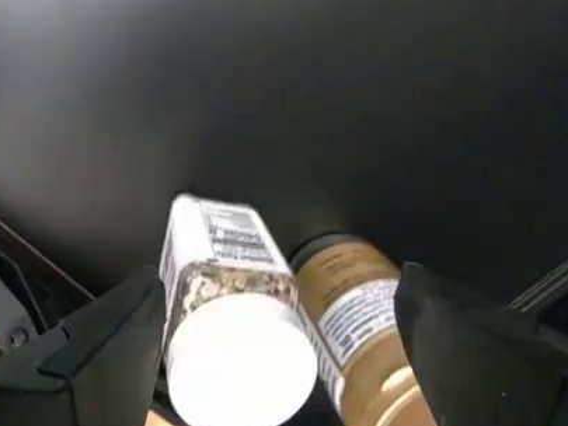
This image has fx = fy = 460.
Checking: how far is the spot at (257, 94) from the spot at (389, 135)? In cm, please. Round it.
8 cm

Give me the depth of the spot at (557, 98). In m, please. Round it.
0.27 m

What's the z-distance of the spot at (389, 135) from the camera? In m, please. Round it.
0.26 m

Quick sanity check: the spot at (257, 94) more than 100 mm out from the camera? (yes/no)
yes

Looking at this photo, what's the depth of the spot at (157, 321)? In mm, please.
93 mm

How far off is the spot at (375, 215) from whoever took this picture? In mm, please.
279 mm

